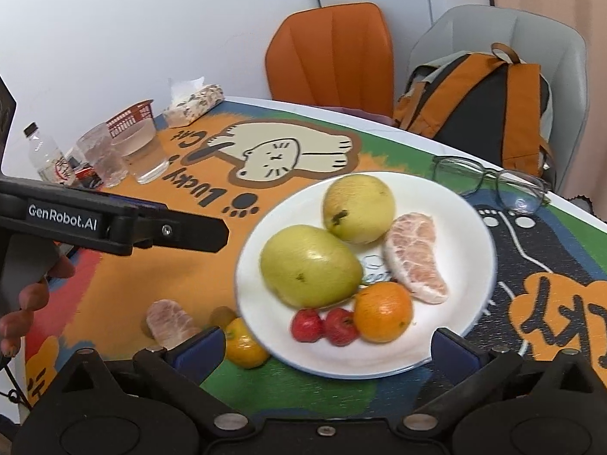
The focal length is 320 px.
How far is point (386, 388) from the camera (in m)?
0.209
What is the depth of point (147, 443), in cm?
4.3
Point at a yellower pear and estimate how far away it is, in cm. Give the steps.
Location: (359, 208)
Opposite edges: (359, 174), (359, 244)
Apparent span = 244 - 174 = 70 px
Real span ≈ 5.8 cm
Distance from the camera = focal length · real span / apparent span = 320 · 5.8 / 70 = 26.5 cm
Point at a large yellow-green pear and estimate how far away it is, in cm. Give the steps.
Location: (311, 264)
Opposite edges: (273, 234), (342, 301)
Apparent span = √((342 - 273)² + (301 - 234)²) = 96 px
Real span ≈ 7.1 cm
Distance from the camera = focal length · real span / apparent span = 320 · 7.1 / 96 = 23.7 cm
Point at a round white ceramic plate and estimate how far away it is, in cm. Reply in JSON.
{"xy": [464, 242], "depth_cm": 24.6}
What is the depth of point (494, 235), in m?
0.279
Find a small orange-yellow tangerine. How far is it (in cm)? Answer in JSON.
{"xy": [244, 343], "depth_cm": 21.9}
